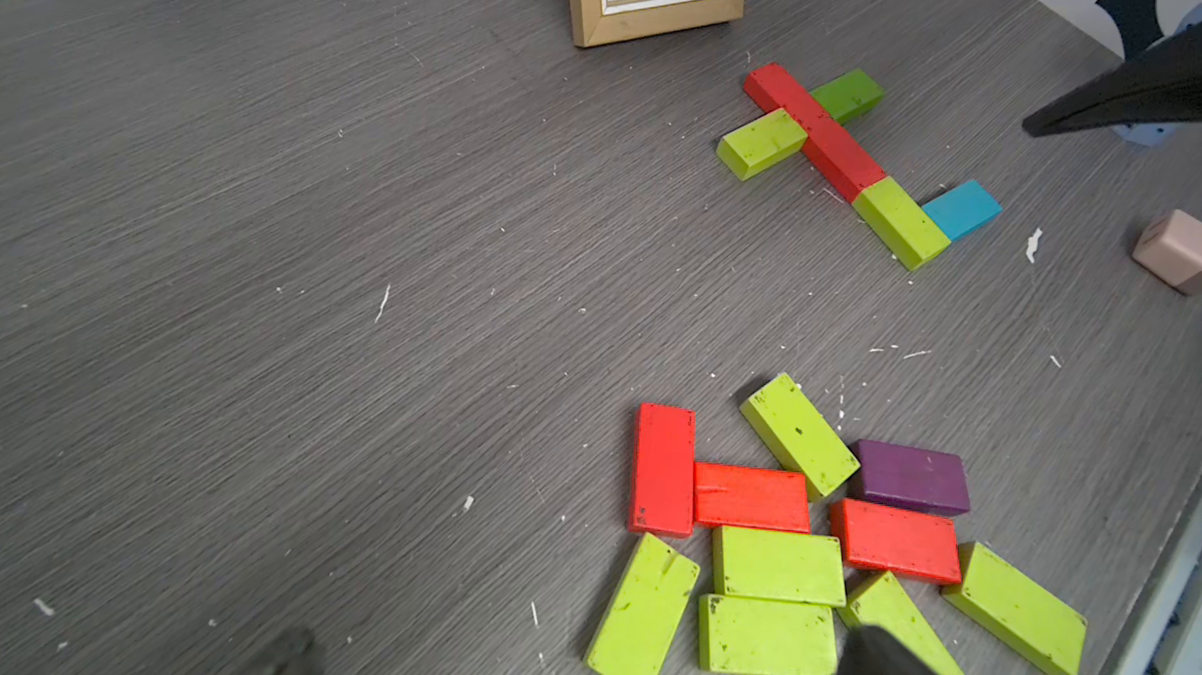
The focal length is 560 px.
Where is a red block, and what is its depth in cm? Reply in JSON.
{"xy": [661, 488], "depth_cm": 27.4}
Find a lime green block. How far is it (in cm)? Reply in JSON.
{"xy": [997, 593], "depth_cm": 27.2}
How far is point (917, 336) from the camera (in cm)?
35.2
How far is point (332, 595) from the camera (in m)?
0.250
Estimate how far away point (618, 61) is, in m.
0.430
